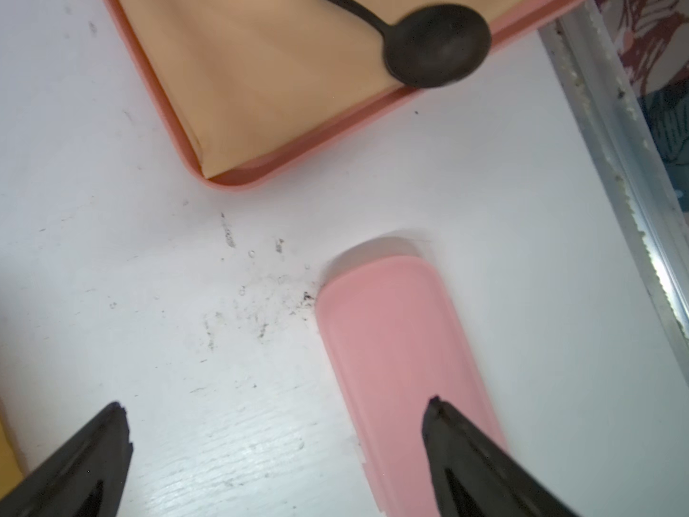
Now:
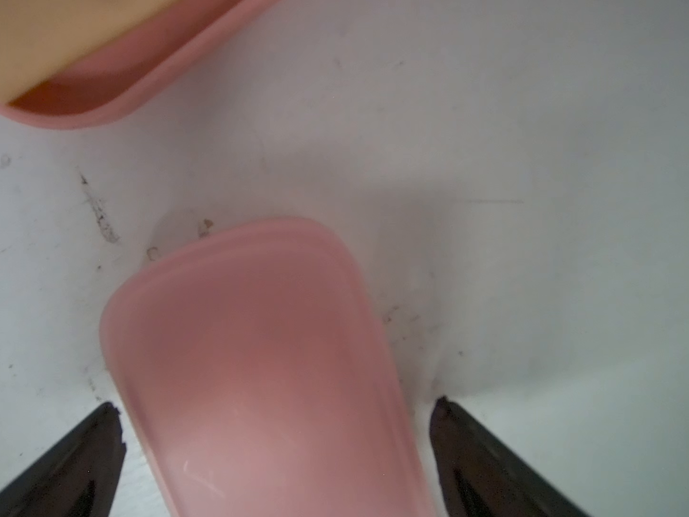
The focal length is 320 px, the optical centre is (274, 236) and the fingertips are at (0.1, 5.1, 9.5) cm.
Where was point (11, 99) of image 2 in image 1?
[211, 176]
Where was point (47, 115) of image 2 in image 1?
[223, 185]
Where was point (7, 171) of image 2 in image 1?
[185, 207]
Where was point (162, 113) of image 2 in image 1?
[268, 187]
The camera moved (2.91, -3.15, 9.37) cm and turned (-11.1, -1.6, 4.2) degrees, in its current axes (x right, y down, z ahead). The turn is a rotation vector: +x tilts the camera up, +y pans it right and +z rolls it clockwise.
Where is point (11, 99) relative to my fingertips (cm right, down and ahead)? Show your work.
In image 1: (211, 176)
Lens distortion: small
Without the rotation = (211, 176) rotated by (11.1, 1.6, -4.2) degrees = (210, 114)
Shift in x = 210 - 11 = 199 px
Pixels from centre = 210 - 274 = -64 px
Depth = (focal length * move right - pixels from centre * move ahead) / shift = (320 * 2.91 - (-64) * 9.37) / 199 = (931.2 - (-599.68)) / 199 = 1530.88 / 199 = 7.7 cm
Right of the camera ≈ -6.3 cm
Down from the camera ≈ -3.1 cm
Offset = (right, down, depth) - fingertips = (-6.3, -3.1, 7.7) - (0.1, 5.1, 9.5) = (-6.4, -8.2, -1.8) cm
If I closed now, would that point be between the fingertips? no
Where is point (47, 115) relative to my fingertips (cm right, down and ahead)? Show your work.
In image 1: (223, 185)
Lens distortion: small
Without the rotation = (223, 185) rotated by (11.1, 1.6, -4.2) degrees = (224, 123)
Shift in x = 224 - 47 = 177 px
Pixels from centre = 224 - 274 = -50 px
Depth = (focal length * move right - pixels from centre * move ahead) / shift = (320 * 2.91 - (-50) * 9.37) / 177 = (931.2 - (-468.5)) / 177 = 1399.7 / 177 = 7.9 cm
Right of the camera ≈ -5.6 cm
Down from the camera ≈ -2.8 cm
Offset = (right, down, depth) - fingertips = (-5.6, -2.8, 7.9) - (0.1, 5.1, 9.5) = (-5.7, -7.9, -1.6) cm
If I closed now, would that point be between the fingertips? no
